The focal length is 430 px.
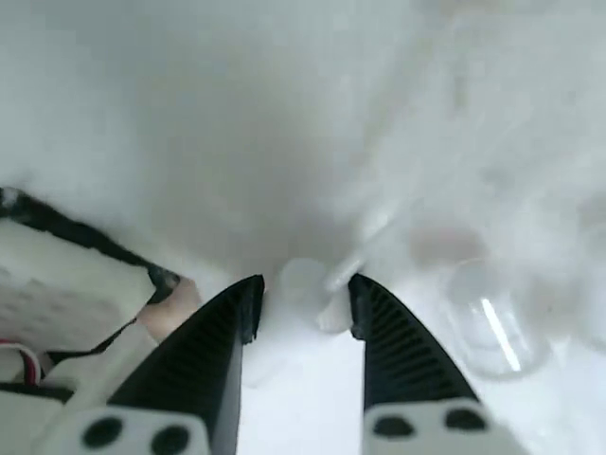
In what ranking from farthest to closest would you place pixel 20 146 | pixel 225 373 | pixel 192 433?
1. pixel 20 146
2. pixel 225 373
3. pixel 192 433

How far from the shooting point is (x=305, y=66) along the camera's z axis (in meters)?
0.102

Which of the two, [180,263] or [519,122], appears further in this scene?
[180,263]

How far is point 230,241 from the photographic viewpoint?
129mm

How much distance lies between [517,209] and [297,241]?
61 millimetres

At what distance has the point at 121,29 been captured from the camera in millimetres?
104

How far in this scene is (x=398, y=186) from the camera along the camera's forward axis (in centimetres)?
11.4

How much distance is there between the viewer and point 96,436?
0.234 ft

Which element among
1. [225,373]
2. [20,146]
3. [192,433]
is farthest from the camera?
[20,146]

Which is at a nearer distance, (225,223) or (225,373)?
(225,373)

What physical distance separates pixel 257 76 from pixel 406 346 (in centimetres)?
7.4

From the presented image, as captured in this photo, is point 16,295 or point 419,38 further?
point 16,295

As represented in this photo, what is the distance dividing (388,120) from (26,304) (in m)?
0.117

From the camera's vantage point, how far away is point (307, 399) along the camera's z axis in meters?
0.156

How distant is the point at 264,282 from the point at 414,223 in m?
0.050

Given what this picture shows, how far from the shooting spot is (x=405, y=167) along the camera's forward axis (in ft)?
0.365

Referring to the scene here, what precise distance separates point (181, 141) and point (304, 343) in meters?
0.075

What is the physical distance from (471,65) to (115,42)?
8.5 centimetres

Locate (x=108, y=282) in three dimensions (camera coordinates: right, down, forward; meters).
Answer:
(-0.060, 0.016, 0.127)

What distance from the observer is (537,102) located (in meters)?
0.099

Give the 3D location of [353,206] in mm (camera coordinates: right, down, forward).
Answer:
(12, -6, 119)

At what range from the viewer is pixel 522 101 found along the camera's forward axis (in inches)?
3.89

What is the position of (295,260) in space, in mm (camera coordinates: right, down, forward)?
(-5, 10, 130)
